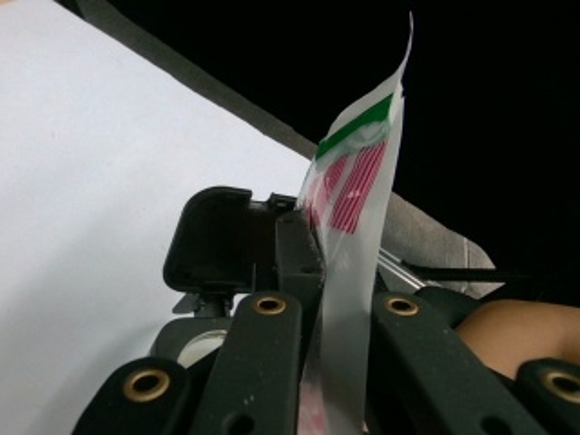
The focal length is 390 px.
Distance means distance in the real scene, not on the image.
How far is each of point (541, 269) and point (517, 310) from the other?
1099mm

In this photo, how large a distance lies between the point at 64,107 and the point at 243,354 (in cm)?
40.4

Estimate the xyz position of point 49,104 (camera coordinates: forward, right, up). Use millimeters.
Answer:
(371, -233, 110)

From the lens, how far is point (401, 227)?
5.435 feet

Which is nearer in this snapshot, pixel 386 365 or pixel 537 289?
pixel 386 365

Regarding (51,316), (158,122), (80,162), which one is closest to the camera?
(51,316)

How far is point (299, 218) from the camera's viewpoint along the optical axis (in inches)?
5.02

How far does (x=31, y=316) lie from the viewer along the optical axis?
0.851 ft

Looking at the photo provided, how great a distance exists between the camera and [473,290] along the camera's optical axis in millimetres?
1570

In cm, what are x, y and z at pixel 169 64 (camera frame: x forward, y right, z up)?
(143.8, -44.8, 56.8)

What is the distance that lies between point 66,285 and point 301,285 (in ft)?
0.859

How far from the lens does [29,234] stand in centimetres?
29.1

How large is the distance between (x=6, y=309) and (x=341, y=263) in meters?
0.270

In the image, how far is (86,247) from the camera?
0.307 metres

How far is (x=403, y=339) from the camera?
0.065 metres

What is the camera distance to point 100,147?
37.0 centimetres

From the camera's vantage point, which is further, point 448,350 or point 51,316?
point 51,316
